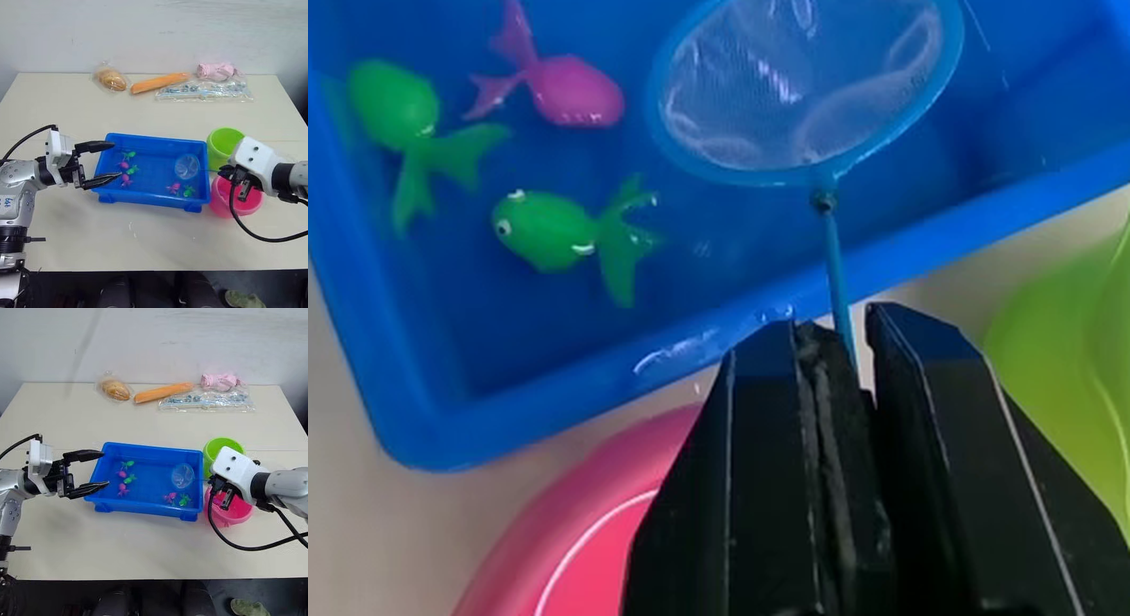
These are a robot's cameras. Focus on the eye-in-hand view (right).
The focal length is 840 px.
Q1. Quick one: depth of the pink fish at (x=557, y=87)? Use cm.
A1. 21.1

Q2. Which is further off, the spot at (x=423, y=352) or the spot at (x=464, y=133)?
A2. spot at (x=464, y=133)

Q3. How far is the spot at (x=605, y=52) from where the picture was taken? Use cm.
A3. 22.6

